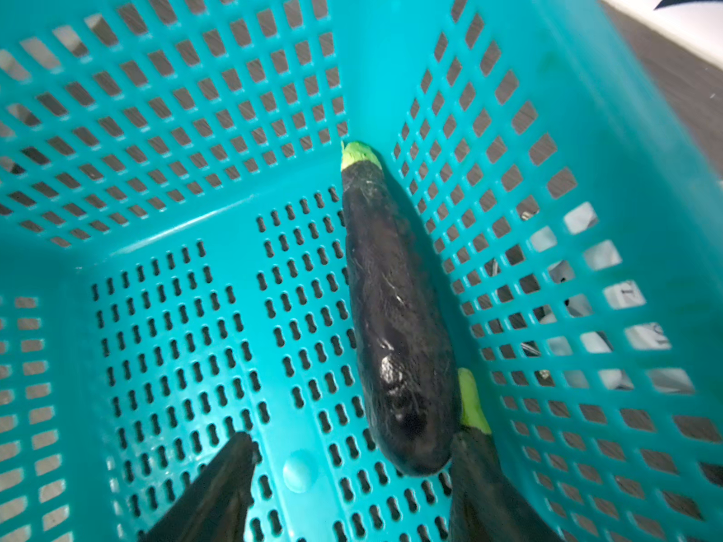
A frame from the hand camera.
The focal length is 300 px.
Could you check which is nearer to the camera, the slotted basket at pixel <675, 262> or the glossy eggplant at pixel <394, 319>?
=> When the slotted basket at pixel <675, 262> and the glossy eggplant at pixel <394, 319> are compared by distance to the camera, the closer is the slotted basket.
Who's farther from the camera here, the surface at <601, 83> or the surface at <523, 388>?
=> Depth comparison of the surface at <601, 83> and the surface at <523, 388>: the farther is the surface at <523, 388>.
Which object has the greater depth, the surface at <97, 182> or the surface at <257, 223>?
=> Of the surface at <97, 182> and the surface at <257, 223>, the one farther from the camera is the surface at <257, 223>.
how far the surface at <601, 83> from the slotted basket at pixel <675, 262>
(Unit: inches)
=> Taking depth into account, the surface at <601, 83> and the slotted basket at pixel <675, 262> are 1.5 in apart.
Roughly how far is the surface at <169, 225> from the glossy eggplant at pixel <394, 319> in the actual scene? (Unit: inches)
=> The surface at <169, 225> and the glossy eggplant at pixel <394, 319> sit about 5.5 in from each other.
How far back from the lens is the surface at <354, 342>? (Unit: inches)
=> The surface at <354, 342> sits 6.4 in from the camera.
